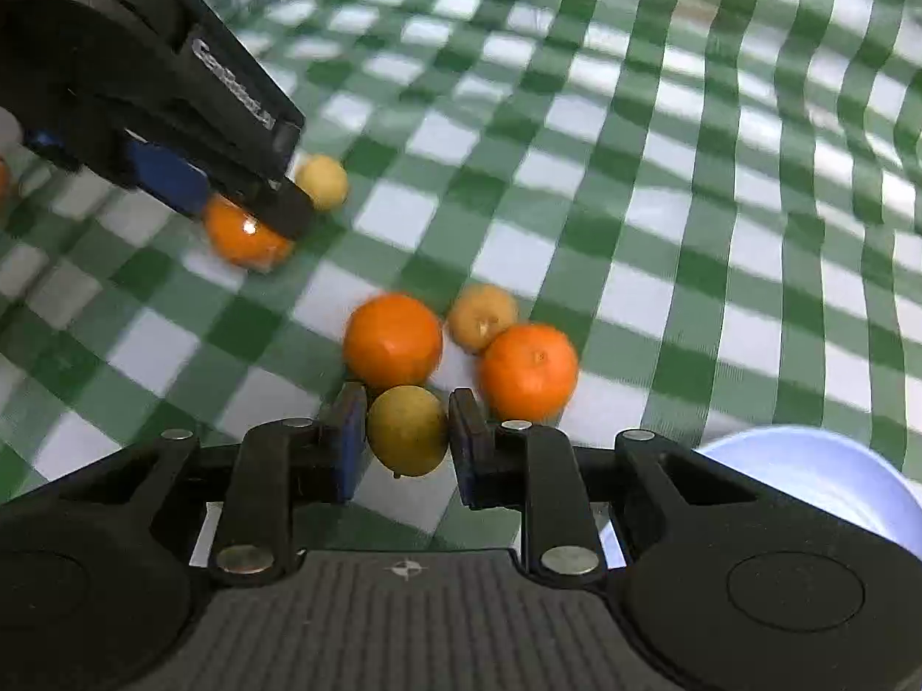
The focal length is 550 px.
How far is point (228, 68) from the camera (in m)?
0.109
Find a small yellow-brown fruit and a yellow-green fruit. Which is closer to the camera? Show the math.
Small yellow-brown fruit: at (484, 313), depth ≈ 21.7 cm
Yellow-green fruit: at (406, 419), depth ≈ 13.4 cm
Compare the depths: 13.4 < 21.7
Answer: yellow-green fruit
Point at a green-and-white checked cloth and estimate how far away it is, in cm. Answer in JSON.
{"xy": [653, 57], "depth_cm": 35.5}
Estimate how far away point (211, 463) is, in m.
0.087
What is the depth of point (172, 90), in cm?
10.1
